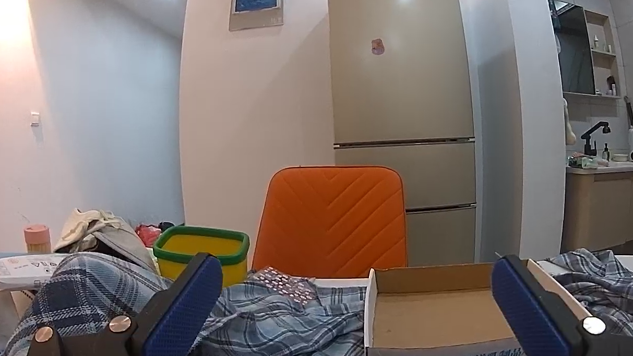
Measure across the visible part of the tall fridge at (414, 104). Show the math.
True span ≈ 50.8 cm
Endpoints: (333, 108), (471, 102)
Span in pixels = √((471 - 333)² + (108 - 102)²) = 138 px
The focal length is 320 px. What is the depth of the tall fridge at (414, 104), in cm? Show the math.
Distance = focal length · true span / span in pixels = 320 · 50.8 / 138 = 117.8 cm
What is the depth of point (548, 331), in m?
0.064
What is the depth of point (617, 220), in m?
1.200
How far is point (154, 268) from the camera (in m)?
0.368
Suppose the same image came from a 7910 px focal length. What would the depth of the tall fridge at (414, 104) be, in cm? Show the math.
Distance = focal length · true span / span in pixels = 7910 · 50.8 / 138 = 2911.8 cm
